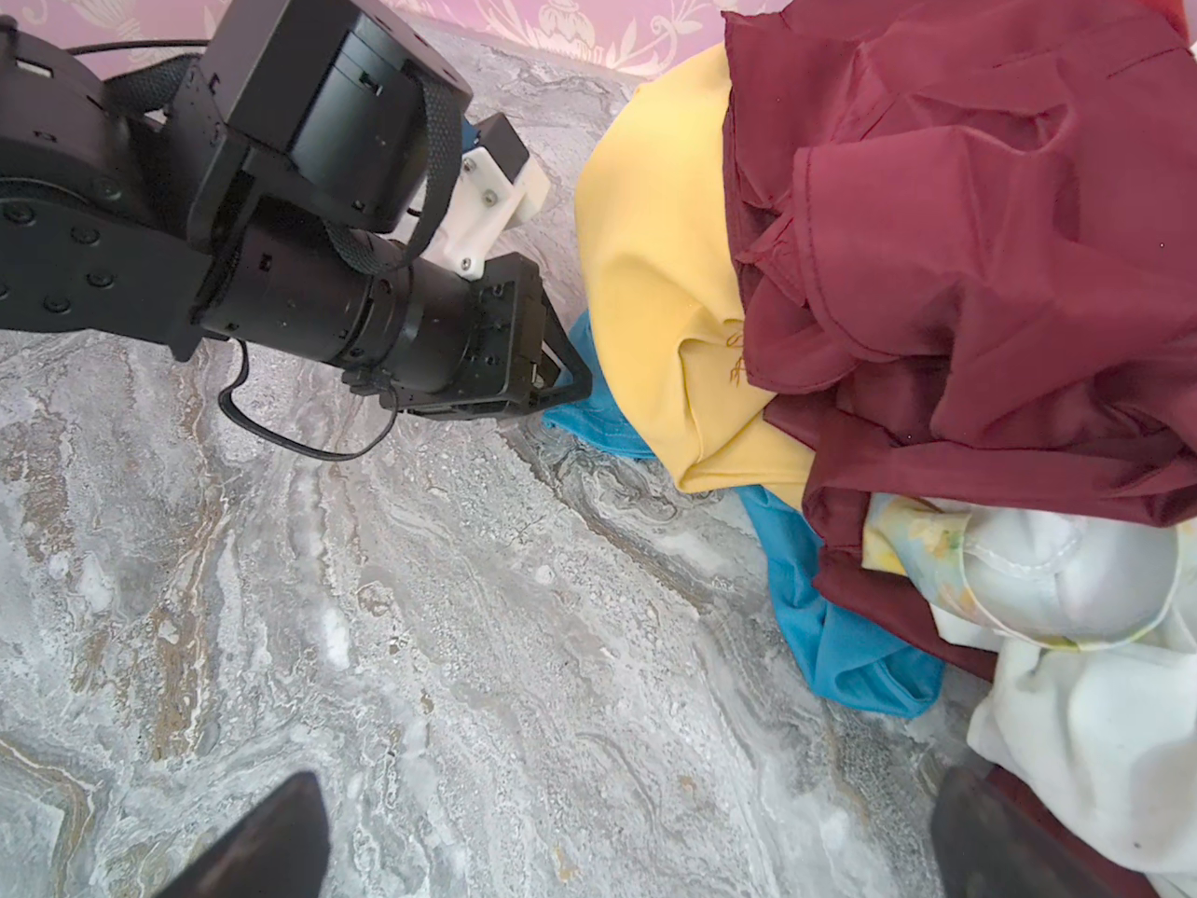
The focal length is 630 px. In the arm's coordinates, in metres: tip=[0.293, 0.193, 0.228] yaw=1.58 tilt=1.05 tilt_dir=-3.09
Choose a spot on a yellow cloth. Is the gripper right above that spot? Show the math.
Yellow cloth: pixel (645, 289)
Where the gripper would land: (654, 858)
Error right in the image: about 0.007 m
Error up in the image: about 0.219 m
Image right, in the arm's axes = (cos(yaw), sin(yaw)) = (cos(1.58), sin(1.58)) = (-0.009, 1.000)
Image up, in the arm's axes = (-sin(yaw), cos(yaw)) = (-1.000, -0.009)
Move = error right * image right + error up * image up = 0.007 * (-0.009, 1.000) + 0.219 * (-1.000, -0.009) = (-0.219, 0.005) m
Goal = tip + move = (0.293, 0.193) + (-0.219, 0.005) = (0.074, 0.198) m
Length of the move = sqrt((-0.219)^2 + 0.005^2) = 0.219 m
Lined up (within 0.02 m)? 0.219 >= 0.02, so no
